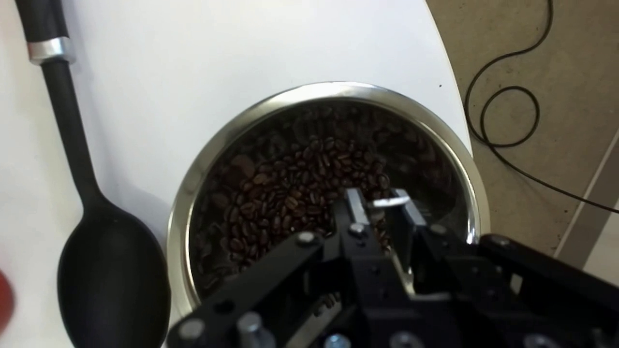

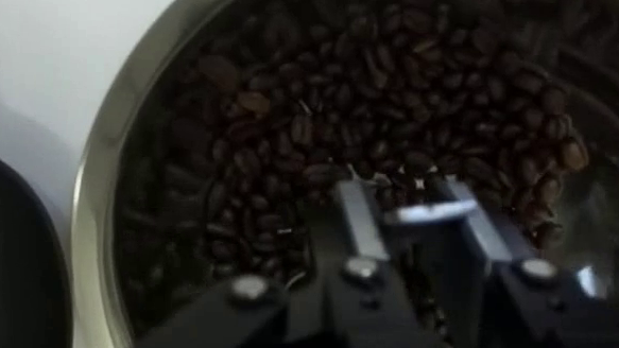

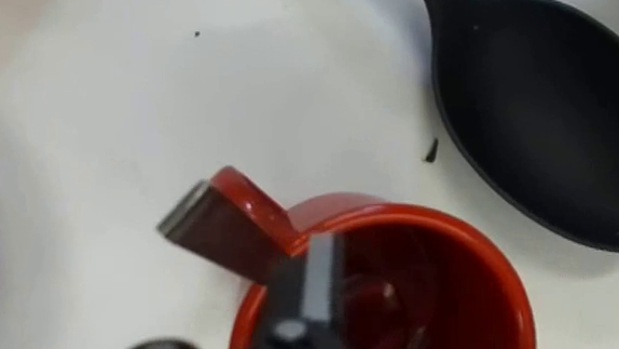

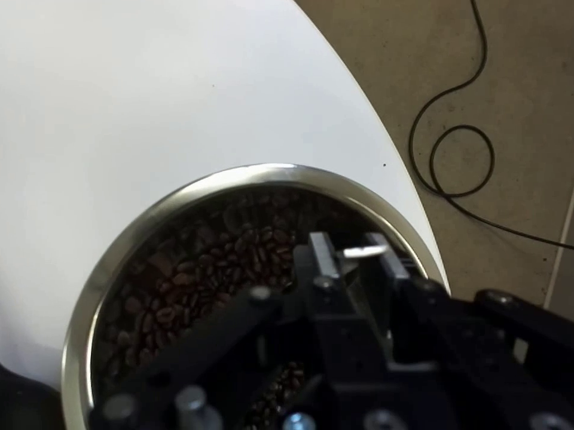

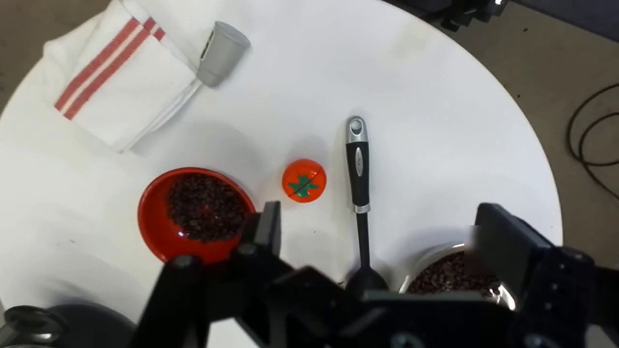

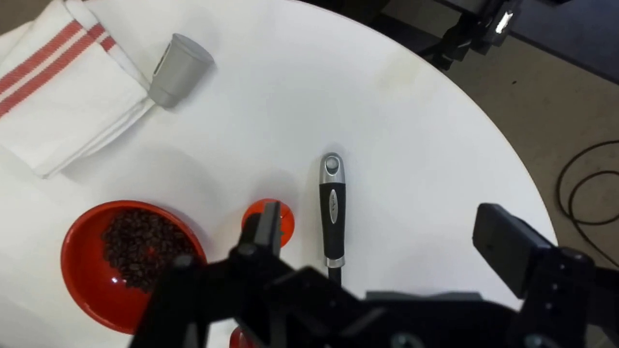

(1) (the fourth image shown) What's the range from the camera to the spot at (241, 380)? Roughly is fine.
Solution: 10 cm
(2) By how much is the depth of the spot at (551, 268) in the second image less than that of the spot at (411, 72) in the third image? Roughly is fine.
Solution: 17 cm
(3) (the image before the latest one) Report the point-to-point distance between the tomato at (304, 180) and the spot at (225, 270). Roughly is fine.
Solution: 35 cm
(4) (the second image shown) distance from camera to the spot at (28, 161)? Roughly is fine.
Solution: 28 cm
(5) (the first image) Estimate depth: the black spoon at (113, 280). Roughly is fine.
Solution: 24 cm
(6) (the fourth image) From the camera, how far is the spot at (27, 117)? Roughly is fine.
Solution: 25 cm
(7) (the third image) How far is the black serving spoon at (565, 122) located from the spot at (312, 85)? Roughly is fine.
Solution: 9 cm
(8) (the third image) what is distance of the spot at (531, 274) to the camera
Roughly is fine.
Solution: 31 cm
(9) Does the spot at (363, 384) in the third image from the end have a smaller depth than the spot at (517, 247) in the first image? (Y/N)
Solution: Y
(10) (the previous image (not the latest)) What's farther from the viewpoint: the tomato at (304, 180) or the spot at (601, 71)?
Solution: The spot at (601, 71)
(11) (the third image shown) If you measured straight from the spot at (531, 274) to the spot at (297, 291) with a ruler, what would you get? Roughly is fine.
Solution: 20 cm
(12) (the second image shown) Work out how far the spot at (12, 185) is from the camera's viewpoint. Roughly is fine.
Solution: 26 cm
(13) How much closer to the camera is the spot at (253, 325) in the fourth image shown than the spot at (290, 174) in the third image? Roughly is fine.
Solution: 19 cm
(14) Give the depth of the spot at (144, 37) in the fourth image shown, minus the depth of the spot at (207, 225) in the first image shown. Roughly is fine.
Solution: 6 cm
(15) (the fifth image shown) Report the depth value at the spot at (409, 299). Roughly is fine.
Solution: 10 cm
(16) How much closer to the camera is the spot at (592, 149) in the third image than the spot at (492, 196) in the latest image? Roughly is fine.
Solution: 13 cm
